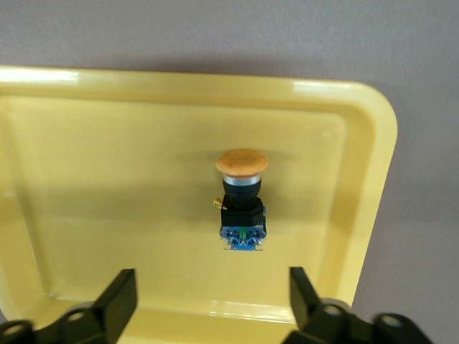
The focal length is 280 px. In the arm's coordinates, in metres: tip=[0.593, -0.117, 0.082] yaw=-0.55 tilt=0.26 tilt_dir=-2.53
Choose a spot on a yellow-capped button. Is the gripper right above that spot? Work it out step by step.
Yellow-capped button: pixel (241, 197)
Going straight down, the gripper lands at: (223, 226)
Error right in the image ≈ 0.013 m
Error up in the image ≈ 0.024 m
Image right, in the arm's axes = (cos(yaw), sin(yaw)) = (cos(-0.55), sin(-0.55)) = (0.853, -0.523)
Image up, in the arm's axes = (-sin(yaw), cos(yaw)) = (0.523, 0.853)
Move = error right * image right + error up * image up = 0.013 * (0.853, -0.523) + 0.024 * (0.523, 0.853) = (0.024, 0.014) m
New position = tip + move = (0.593, -0.117) + (0.024, 0.014) = (0.617, -0.103) m
Length of the move = sqrt(0.024^2 + 0.014^2) = 0.028 m
Lined up (within 0.02 m)? 0.028 >= 0.02, so no
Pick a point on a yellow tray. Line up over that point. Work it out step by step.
Yellow tray: pixel (108, 187)
Going straight down, the gripper lands at: (223, 226)
Error right in the image ≈ -0.106 m
Error up in the image ≈ 0.017 m
Image right, in the arm's axes = (cos(yaw), sin(yaw)) = (cos(-0.55), sin(-0.55)) = (0.853, -0.523)
Image up, in the arm's axes = (-sin(yaw), cos(yaw)) = (0.523, 0.853)
Move = error right * image right + error up * image up = -0.106 * (0.853, -0.523) + 0.017 * (0.523, 0.853) = (-0.082, 0.070) m
New position = tip + move = (0.593, -0.117) + (-0.082, 0.070) = (0.511, -0.047) m
Length of the move = sqrt((-0.082)^2 + 0.070^2) = 0.108 m
Lined up before moving (within 0.02 m)? 0.108 >= 0.02, so no
